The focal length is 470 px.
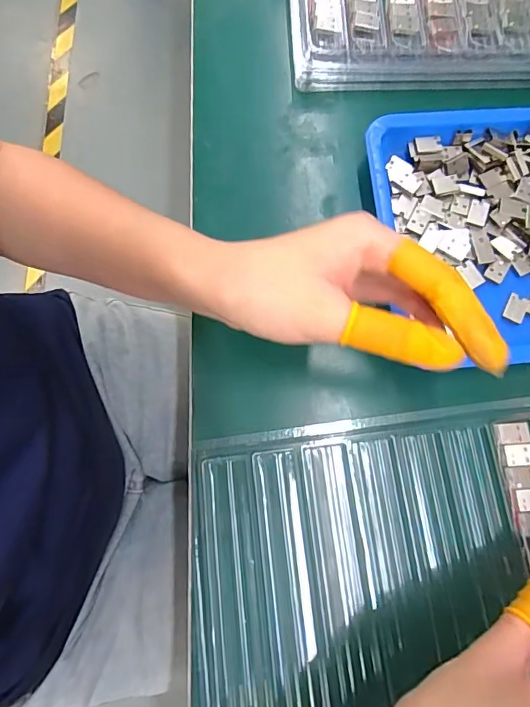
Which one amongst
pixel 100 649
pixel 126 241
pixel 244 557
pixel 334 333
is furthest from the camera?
pixel 100 649

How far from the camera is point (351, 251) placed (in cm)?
20.1

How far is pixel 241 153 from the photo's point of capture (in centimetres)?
32.1

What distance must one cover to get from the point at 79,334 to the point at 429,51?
1.235 feet

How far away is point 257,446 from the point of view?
0.943 feet

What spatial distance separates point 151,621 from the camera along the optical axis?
44.1 cm

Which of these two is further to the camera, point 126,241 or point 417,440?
point 417,440

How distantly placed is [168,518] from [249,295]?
338 mm

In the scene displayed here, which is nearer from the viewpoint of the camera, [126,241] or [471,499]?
[126,241]

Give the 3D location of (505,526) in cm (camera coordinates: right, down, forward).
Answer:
(13.7, 9.5, 27.9)

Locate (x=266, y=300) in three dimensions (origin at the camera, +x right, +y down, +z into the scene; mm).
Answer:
(1, -24, 204)

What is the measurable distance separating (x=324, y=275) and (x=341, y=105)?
0.202 metres

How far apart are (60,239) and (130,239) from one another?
0.070 m

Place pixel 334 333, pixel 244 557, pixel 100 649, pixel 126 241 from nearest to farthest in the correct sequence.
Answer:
pixel 334 333 < pixel 126 241 < pixel 244 557 < pixel 100 649

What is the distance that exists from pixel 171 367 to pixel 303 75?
286 millimetres

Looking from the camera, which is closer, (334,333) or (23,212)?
(334,333)

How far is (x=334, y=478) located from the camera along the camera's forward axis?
0.951 feet

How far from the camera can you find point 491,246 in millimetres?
300

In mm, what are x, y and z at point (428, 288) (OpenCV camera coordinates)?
(72, -29, 202)

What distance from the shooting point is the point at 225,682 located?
0.890 feet

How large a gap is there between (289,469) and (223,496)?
1.59 inches

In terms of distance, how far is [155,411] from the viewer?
46.0cm

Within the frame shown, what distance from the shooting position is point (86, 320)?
45.7 cm
